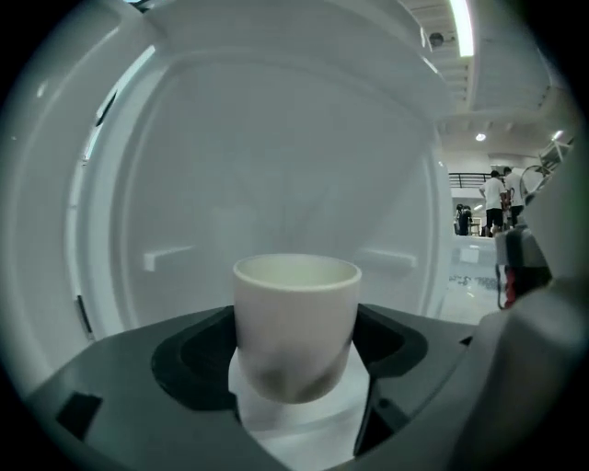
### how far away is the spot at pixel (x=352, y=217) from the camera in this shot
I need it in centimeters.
~18.4 centimeters

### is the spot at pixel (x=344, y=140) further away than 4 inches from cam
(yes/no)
Yes

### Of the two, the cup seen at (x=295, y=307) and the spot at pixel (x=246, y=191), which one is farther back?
The spot at pixel (x=246, y=191)

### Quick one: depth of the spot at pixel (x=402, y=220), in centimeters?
~14.3 centimeters

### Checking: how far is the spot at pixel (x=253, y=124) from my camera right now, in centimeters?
~18.0 centimeters

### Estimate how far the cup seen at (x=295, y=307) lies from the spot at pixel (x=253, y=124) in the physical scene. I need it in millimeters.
~252 millimeters

